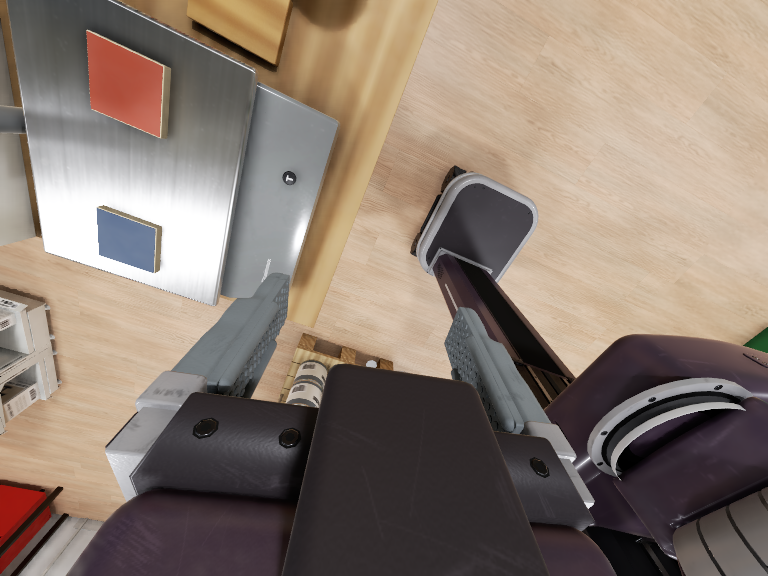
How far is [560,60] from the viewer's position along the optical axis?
3.472ft

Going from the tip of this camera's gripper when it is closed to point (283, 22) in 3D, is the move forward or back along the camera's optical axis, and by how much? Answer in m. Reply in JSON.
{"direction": "forward", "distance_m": 0.177}

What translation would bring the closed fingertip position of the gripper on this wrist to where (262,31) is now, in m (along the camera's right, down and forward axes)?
(-0.144, -0.332, 0.181)

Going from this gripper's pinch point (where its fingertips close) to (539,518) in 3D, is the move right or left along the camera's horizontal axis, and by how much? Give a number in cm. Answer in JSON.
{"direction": "right", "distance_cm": 4.0}

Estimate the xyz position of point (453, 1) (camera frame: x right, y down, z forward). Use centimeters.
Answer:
(24.9, -102.8, 97.9)

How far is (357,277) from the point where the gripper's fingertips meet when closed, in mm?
1337

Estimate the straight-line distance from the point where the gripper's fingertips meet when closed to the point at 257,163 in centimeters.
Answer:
29.6

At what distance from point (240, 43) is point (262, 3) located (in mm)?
51

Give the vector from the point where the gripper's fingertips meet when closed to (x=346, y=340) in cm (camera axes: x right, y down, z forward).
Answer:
(-22.5, 31.1, 152.8)

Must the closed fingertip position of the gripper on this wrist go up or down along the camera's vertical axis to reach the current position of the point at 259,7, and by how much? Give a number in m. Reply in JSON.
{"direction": "up", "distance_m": 0.351}

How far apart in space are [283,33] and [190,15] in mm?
110

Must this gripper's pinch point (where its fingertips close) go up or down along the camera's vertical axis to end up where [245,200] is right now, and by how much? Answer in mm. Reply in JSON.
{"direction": "up", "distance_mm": 130}

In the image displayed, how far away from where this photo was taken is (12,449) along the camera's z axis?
2.170m

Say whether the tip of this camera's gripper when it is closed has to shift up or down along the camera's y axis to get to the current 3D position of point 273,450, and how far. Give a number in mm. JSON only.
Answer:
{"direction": "down", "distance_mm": 21}

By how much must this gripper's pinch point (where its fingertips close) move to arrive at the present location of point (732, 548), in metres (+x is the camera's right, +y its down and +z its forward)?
(0.210, 0.138, 0.002)

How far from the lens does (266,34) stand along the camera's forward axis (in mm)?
339

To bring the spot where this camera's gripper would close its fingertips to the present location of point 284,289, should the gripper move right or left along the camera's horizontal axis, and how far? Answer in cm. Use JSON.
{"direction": "left", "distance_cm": 4.4}

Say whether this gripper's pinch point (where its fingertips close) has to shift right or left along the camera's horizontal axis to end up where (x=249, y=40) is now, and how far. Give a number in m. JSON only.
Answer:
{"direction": "left", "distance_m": 0.162}

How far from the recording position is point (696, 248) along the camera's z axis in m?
1.421

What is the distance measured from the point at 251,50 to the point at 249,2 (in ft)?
0.148
